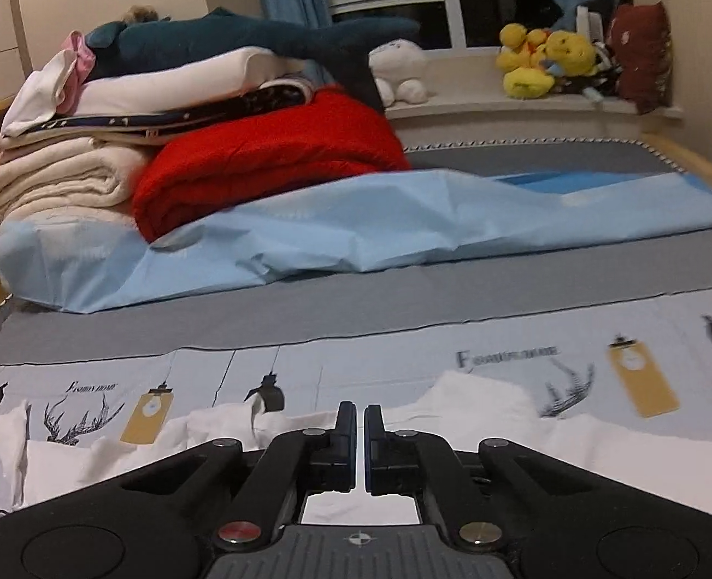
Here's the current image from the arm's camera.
distance camera to point column 67, row 48 (centimetres): 69.9
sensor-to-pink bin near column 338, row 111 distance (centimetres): Pink bin not found
